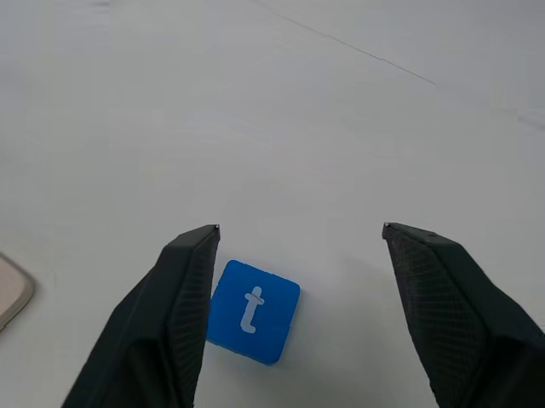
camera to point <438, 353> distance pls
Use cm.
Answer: Maybe 7.1 centimetres.
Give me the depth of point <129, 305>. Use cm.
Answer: Around 6.3 centimetres.
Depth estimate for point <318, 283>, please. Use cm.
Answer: I'd estimate 13.5 centimetres.
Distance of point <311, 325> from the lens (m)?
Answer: 0.127 metres from the camera.
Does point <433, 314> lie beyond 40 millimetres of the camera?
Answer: Yes
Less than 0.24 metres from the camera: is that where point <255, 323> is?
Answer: Yes
